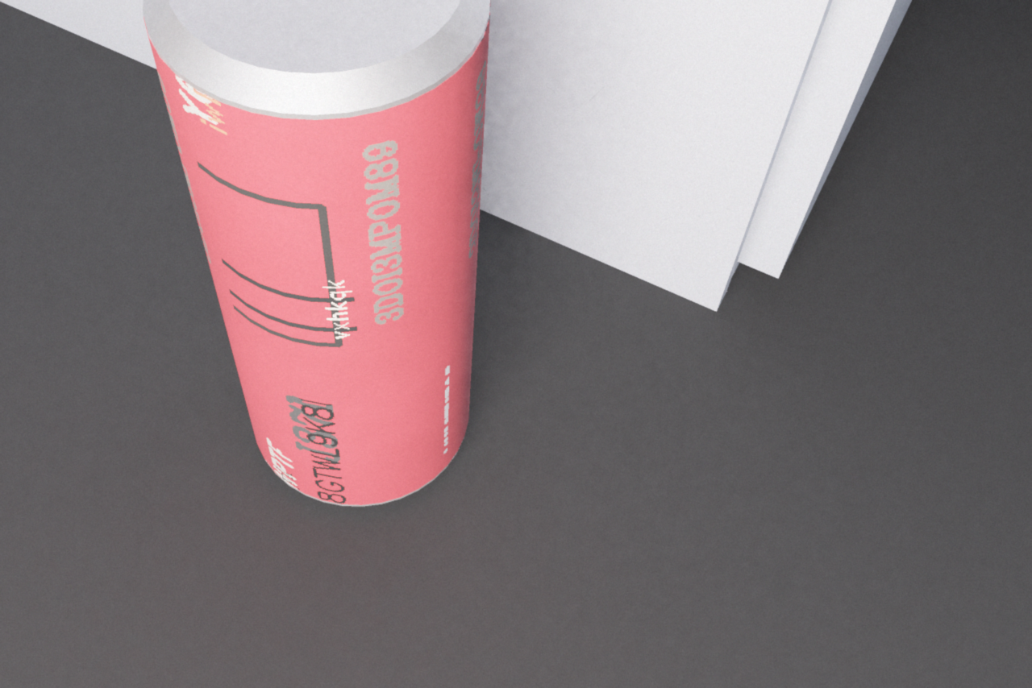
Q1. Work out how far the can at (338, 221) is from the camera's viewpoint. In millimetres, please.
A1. 177

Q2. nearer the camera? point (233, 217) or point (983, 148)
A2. point (233, 217)

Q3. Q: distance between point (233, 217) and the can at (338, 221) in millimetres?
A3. 19

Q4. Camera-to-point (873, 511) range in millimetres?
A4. 273

